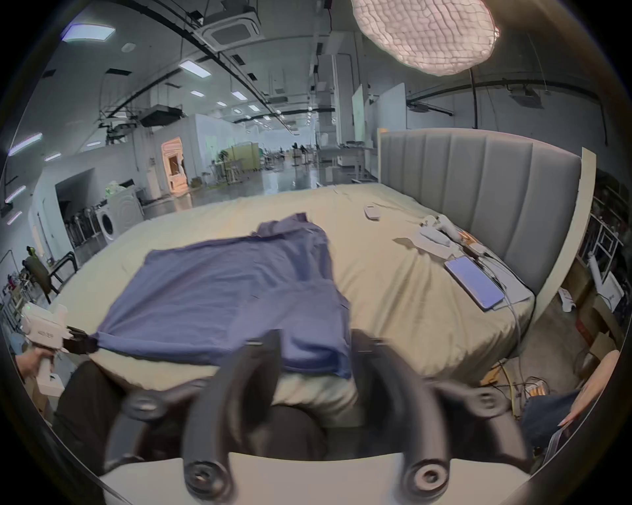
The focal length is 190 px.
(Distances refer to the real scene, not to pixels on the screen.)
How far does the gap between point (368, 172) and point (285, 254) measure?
453.4cm

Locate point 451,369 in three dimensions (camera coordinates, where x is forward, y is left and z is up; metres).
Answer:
(0.199, -0.206, -0.178)

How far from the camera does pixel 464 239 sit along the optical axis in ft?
1.51

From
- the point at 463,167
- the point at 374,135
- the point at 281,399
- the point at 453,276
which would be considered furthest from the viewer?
the point at 374,135

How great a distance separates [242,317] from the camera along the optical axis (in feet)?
0.98

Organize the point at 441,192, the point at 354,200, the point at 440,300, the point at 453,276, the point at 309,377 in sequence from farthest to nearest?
the point at 354,200
the point at 441,192
the point at 453,276
the point at 440,300
the point at 309,377

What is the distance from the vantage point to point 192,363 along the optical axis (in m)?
0.22

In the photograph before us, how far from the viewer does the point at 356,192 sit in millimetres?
970

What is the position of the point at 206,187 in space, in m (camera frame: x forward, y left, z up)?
(5.423, 3.737, 2.221)

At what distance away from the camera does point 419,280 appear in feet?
1.17

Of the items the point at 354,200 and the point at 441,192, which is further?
the point at 354,200

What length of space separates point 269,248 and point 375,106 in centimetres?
409.2

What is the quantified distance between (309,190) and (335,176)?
364.8 cm

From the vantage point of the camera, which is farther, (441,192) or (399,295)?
(441,192)

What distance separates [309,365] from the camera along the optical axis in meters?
0.22

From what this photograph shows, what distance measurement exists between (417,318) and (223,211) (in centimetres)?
96.0

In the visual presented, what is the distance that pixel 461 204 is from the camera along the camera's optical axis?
511mm

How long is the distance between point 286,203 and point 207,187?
5.92m

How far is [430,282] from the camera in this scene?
0.35 m

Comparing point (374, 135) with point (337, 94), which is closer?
point (374, 135)

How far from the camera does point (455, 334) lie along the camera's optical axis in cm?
23.4

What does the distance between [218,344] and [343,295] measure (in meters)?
0.24

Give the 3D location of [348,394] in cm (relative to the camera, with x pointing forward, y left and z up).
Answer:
(19.3, -4.2, -18.2)
